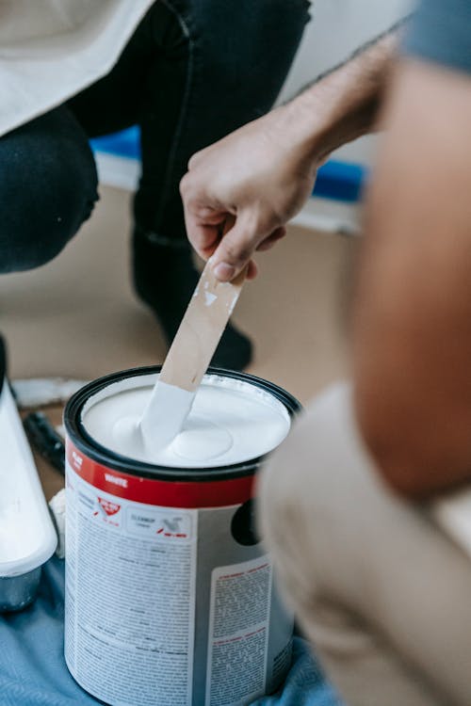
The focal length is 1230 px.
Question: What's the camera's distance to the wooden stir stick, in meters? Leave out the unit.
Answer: 0.912

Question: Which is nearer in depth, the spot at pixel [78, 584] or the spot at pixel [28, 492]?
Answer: spot at pixel [78, 584]

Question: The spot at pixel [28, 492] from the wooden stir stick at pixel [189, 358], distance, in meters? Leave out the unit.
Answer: 0.267

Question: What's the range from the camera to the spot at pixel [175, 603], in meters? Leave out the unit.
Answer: 0.856

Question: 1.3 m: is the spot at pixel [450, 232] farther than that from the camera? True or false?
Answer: False

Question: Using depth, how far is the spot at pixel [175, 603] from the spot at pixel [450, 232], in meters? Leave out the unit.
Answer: 0.399

